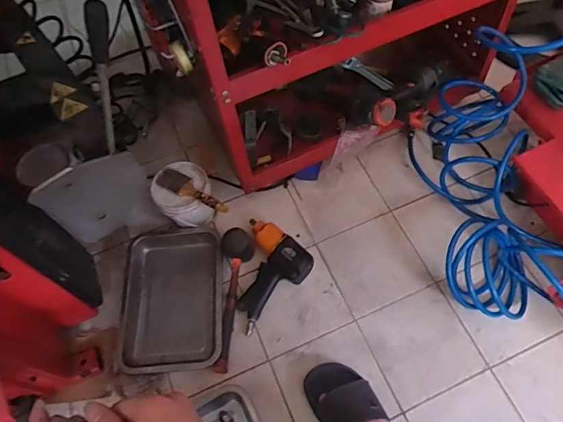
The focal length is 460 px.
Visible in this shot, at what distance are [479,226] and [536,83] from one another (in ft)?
1.20

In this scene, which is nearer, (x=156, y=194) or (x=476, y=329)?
(x=476, y=329)

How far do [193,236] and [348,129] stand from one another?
0.46 meters

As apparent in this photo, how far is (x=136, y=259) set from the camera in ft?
3.55

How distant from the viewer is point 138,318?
1040 mm

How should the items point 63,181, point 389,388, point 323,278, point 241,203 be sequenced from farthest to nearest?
point 241,203 → point 323,278 → point 389,388 → point 63,181

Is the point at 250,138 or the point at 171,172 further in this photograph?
the point at 250,138

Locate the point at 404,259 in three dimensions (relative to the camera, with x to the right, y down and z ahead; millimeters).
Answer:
(288, 113, 1068)

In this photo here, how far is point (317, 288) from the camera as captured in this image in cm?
104.3

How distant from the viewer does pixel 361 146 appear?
1.11 m

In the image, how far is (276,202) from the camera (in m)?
1.17

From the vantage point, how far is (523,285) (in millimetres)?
985

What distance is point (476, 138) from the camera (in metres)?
1.10

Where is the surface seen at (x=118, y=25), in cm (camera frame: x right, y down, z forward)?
(-45.1, -51.6, 129.9)

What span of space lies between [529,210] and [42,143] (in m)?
1.15

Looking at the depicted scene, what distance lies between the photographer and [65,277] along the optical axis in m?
0.87

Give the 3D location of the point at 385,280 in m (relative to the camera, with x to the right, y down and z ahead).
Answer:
(0.238, 0.160, 1.047)

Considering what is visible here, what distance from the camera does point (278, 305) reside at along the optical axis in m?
1.02

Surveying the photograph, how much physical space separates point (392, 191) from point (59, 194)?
748mm

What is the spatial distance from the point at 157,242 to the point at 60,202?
357 millimetres

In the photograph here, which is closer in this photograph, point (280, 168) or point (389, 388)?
point (389, 388)

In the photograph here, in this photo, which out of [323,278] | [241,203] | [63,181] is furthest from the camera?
[241,203]

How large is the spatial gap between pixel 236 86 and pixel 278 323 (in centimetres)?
51.0
